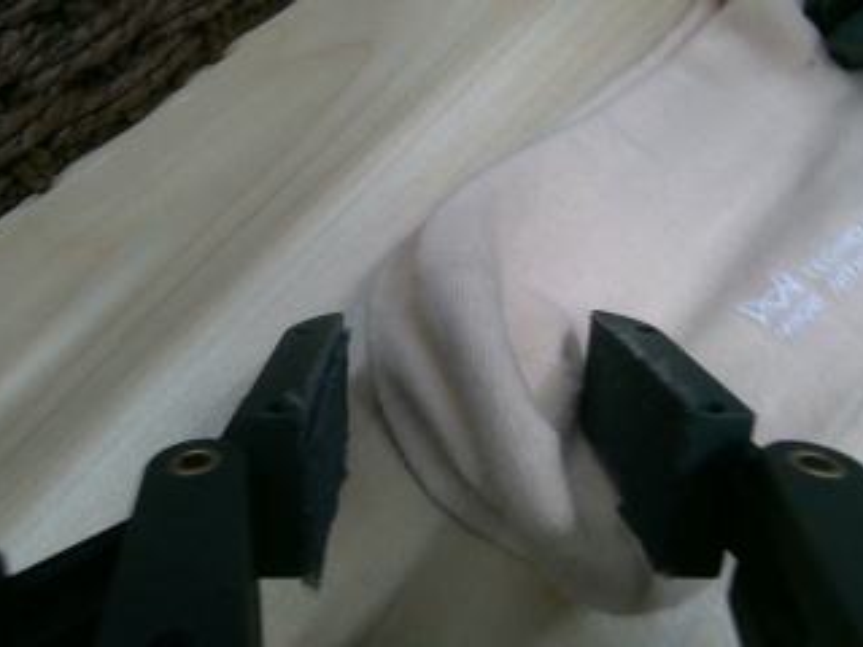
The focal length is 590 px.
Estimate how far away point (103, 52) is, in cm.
11.7
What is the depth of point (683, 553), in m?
0.071
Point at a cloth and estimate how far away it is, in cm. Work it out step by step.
Location: (751, 206)
Edge pixels: (569, 124), (850, 410)
Size in the image = √((850 − 569)² + (410 − 124)²) = 401 px
Physical size ≈ 8.2 cm
Distance = focal length × physical size / size in the image = 590 × 8.2 / 401 = 12.1 cm
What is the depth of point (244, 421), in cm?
6.8
